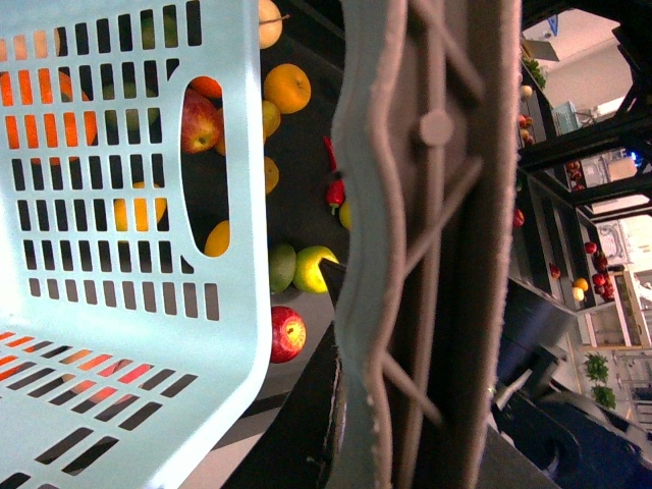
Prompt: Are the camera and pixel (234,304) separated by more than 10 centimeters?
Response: Yes.

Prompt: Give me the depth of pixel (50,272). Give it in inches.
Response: 10.3 inches.

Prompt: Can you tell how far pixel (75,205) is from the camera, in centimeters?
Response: 25.1 centimeters.

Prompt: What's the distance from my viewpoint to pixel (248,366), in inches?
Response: 8.9 inches.

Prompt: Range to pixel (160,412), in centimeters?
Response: 19.6 centimeters.

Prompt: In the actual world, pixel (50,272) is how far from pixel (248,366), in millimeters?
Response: 148 millimeters.

